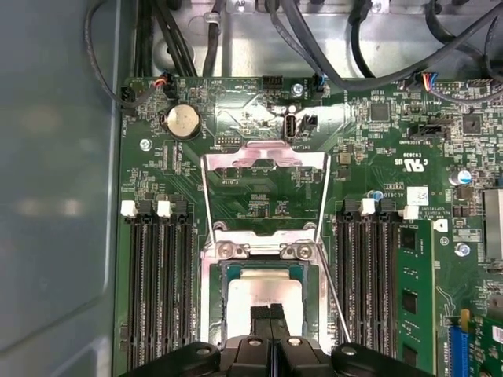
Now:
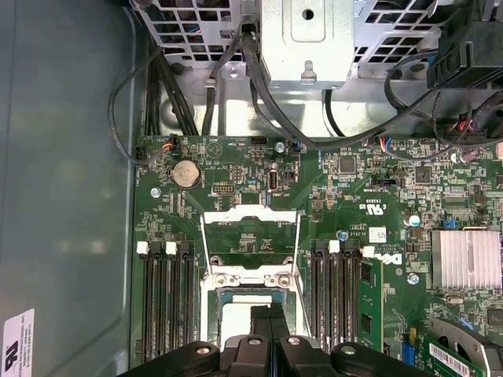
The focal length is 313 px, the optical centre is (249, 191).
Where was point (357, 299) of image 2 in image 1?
[395, 274]
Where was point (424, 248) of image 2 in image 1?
[474, 212]
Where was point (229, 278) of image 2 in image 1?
[235, 248]
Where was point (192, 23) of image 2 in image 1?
out of view
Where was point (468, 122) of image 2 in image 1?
out of view
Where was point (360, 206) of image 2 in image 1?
[396, 162]
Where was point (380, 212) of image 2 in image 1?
[421, 168]
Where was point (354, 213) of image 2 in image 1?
[389, 169]
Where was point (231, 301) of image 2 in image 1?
[239, 276]
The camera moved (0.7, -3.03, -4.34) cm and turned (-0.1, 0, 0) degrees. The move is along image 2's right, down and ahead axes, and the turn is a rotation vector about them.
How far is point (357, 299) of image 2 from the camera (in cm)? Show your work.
Match in image 1: (395, 274)
Lens distortion: small
With the camera's turn undone = (395, 274) rotated by (0.1, 0, 0) degrees = (395, 273)
Shift in x = 395 - 357 = 38 px
Pixels from centre = 395 - 249 = 146 px
Depth = (focal length * move right - pixels from centre * move ahead) / shift = (313 * 0.7 - 146 * (-4.34)) / 38 = (219.1 - (-633.64)) / 38 = 852.74 / 38 = 22.4 cm
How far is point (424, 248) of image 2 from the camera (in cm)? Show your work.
Match in image 1: (474, 212)
Lens distortion: small
With the camera's turn undone = (474, 212) rotated by (0.1, 0, 0) degrees = (474, 211)
Shift in x = 474 - 424 = 50 px
Pixels from centre = 474 - 249 = 225 px
Depth = (focal length * move right - pixels from centre * move ahead) / shift = (313 * 0.7 - 225 * (-4.34)) / 50 = (219.1 - (-976.5)) / 50 = 1195.6 / 50 = 23.9 cm
